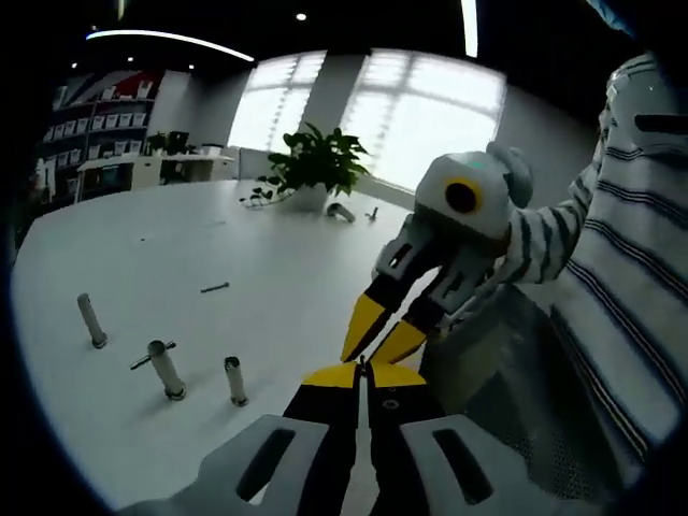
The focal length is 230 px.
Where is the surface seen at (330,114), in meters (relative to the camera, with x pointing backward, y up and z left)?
(-2.470, 1.918, 0.381)

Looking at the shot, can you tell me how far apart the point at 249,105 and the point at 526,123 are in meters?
4.257

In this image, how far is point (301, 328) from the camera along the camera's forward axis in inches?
11.96

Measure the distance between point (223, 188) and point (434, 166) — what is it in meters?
1.066

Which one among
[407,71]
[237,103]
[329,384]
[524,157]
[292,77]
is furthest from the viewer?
[237,103]

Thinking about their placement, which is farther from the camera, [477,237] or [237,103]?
[237,103]

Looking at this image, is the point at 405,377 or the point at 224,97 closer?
the point at 405,377

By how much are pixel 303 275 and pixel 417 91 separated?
2.714 m

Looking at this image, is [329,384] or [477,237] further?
[477,237]

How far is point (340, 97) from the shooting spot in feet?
7.725

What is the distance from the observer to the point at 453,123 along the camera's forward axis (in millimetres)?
2038

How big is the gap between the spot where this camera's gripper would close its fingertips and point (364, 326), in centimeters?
3.6

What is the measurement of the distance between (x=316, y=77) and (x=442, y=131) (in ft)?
6.304

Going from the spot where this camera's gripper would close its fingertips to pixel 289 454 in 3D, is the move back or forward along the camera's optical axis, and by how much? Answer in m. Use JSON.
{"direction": "back", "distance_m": 0.072}

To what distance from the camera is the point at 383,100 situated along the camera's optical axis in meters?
2.241

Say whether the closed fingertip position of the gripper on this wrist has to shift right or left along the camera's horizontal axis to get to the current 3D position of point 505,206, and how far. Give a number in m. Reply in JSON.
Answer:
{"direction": "right", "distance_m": 0.095}

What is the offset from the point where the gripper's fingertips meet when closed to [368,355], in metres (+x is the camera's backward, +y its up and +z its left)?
(-0.179, -0.066, -0.007)

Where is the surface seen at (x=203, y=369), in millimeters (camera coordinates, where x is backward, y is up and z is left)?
(-185, -115, 170)

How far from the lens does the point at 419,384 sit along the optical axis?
8.3 centimetres

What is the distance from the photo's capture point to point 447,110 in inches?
79.11

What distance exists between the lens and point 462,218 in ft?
0.489

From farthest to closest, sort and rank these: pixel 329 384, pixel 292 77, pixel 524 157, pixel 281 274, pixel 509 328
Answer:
pixel 292 77 > pixel 281 274 > pixel 509 328 > pixel 524 157 > pixel 329 384

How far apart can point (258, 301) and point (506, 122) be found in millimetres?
2668

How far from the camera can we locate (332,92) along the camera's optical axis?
237.0cm

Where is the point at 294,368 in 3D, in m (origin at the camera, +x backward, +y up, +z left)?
(-0.239, -0.122, 0.077)

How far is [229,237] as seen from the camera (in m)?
0.486

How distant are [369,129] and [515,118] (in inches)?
67.75
